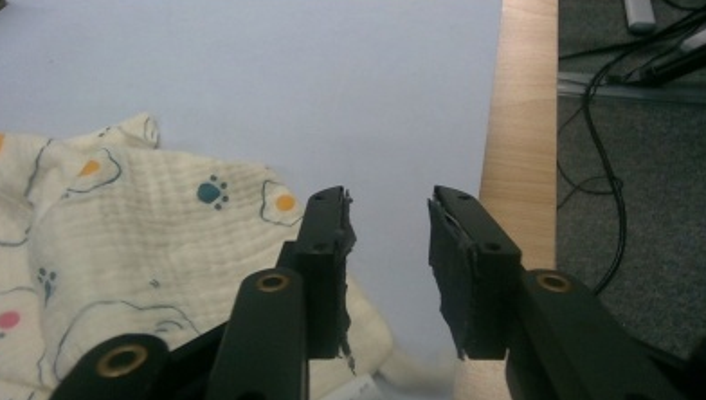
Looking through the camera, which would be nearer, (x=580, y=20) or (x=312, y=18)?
(x=312, y=18)

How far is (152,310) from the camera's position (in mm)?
168

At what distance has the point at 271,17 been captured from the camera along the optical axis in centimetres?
32.3

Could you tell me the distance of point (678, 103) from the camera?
1140 mm

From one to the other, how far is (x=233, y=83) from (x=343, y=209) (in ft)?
0.72

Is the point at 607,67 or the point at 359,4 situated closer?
the point at 359,4

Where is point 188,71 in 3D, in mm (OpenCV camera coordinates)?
(-125, -98, 296)

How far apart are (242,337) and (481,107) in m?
0.22

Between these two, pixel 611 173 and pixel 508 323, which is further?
pixel 611 173

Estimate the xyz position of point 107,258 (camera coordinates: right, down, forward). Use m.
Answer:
(-0.110, 0.026, 0.175)

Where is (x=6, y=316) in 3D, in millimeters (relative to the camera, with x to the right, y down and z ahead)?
(-167, 56, 190)

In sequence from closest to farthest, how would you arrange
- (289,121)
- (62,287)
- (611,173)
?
(62,287)
(289,121)
(611,173)

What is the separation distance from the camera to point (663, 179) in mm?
1010

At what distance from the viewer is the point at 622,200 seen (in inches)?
38.92

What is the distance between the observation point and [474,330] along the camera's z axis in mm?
75

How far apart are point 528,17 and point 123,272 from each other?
1.100 ft

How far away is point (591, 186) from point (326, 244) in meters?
1.14

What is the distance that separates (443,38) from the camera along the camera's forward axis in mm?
277

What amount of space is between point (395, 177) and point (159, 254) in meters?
0.12

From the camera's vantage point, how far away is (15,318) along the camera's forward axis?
189 mm

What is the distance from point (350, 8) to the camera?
0.31 m

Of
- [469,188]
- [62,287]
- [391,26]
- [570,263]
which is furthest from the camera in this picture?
[570,263]

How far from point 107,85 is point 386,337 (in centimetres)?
28.5
